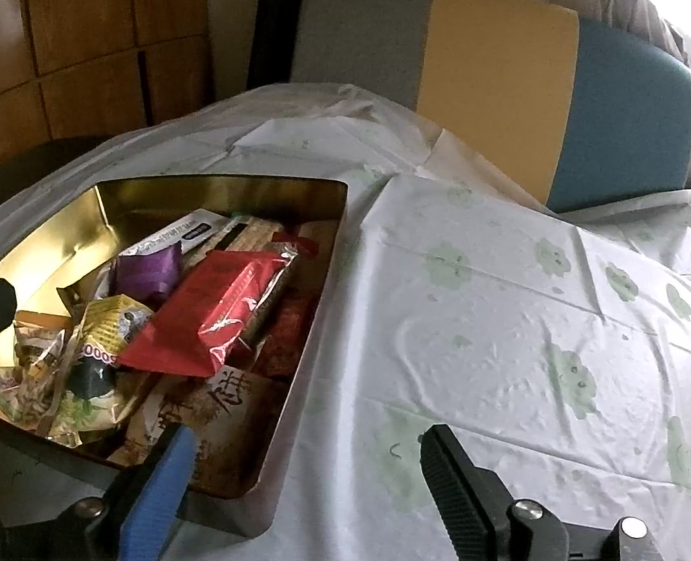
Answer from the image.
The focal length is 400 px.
How far from the camera would you say the tablecloth at pixel x=536, y=337 is? No need to be exact.
11 inches

I'd like the distance from the camera to the surface at x=604, y=114. No need to be exact.
30 inches

what is distance between the surface at x=519, y=245 and the tablecloth at pixel x=536, y=337
No need to be exact.
5 inches

